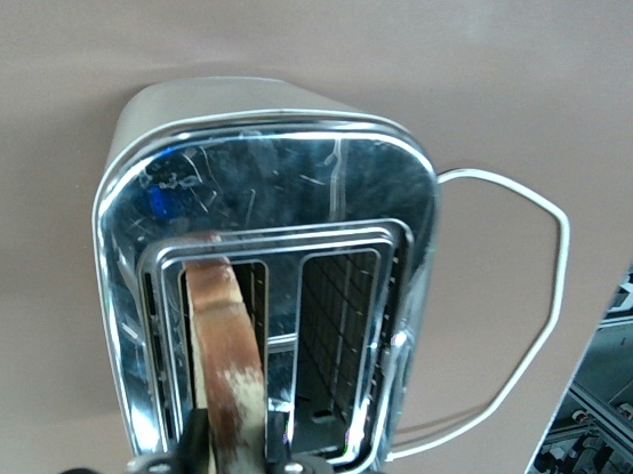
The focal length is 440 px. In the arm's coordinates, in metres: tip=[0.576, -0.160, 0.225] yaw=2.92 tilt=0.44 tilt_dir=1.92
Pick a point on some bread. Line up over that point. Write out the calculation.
Bread: pixel (227, 368)
Spot straight below the gripper: (241, 436)
Offset right in the picture: about -0.003 m
Offset up in the picture: about 0.033 m
Picture right, in the arm's axes = (cos(yaw), sin(yaw)) = (cos(2.92), sin(2.92)) = (-0.976, 0.220)
Picture up, in the arm's axes = (-sin(yaw), cos(yaw)) = (-0.220, -0.976)
Move = offset right * picture right + offset up * picture up = -0.003 * (-0.976, 0.220) + 0.033 * (-0.220, -0.976) = (-0.004, -0.033) m
Goal = tip + move = (0.576, -0.160) + (-0.004, -0.033) = (0.572, -0.193) m
Distance to move = sqrt((-0.004)^2 + (-0.033)^2) = 0.033 m
Lined up before the move (within 0.02 m)? 0.033 >= 0.02, so no
